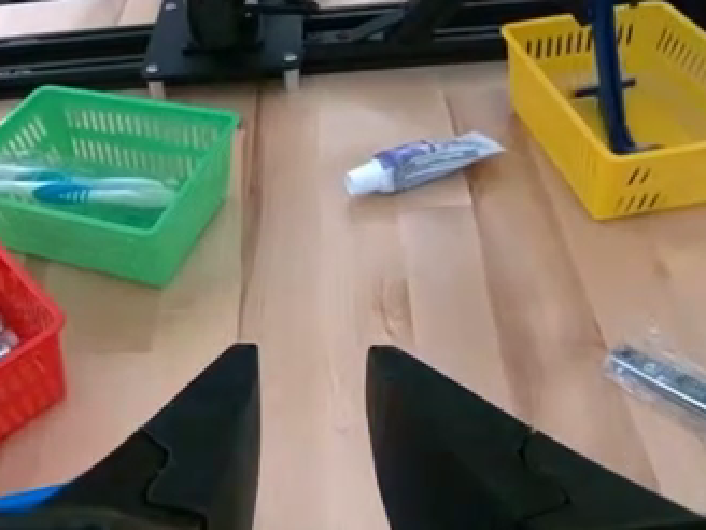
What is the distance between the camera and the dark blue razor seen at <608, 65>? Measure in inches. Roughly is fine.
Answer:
Estimated at 17 in.
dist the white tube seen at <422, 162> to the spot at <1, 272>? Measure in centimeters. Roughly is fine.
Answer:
It comes to 26 cm.
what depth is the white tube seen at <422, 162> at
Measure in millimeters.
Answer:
Its depth is about 441 mm.
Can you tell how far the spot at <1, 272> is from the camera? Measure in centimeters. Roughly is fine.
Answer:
I'd estimate 35 cm.
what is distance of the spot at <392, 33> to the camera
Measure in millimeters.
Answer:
539 mm.
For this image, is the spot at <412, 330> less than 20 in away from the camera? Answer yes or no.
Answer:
yes
